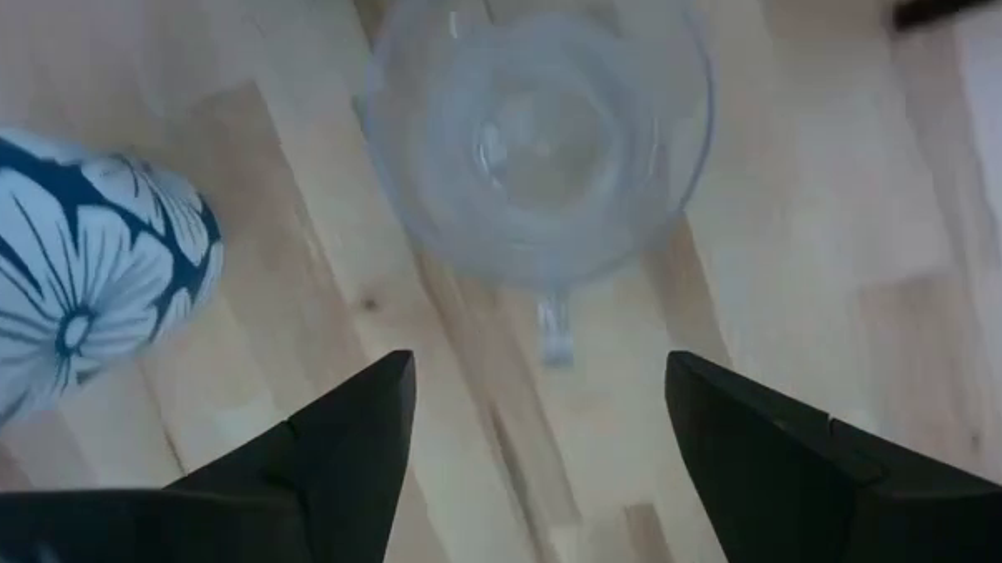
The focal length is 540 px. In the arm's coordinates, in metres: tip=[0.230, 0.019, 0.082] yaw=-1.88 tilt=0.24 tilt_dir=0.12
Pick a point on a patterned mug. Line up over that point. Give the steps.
Patterned mug: pixel (98, 241)
Going straight down, the gripper lands at: (559, 298)
Error right in the image ≈ -0.117 m
Error up in the image ≈ 0.026 m
Image right, in the arm's axes = (cos(yaw), sin(yaw)) = (cos(-1.88), sin(-1.88)) = (-0.304, -0.953)
Image up, in the arm's axes = (-sin(yaw), cos(yaw)) = (0.953, -0.304)
Move = error right × image right + error up × image up = -0.117 × (-0.304, -0.953) + 0.026 × (0.953, -0.304) = (0.060, 0.104) m
Goal = tip + move = (0.230, 0.019) + (0.060, 0.104) = (0.290, 0.123) m
Distance to move = √(0.060² + 0.104²) = 0.120 m
Lined up before moving (within 0.02 m)? 0.120 ≥ 0.02, so no
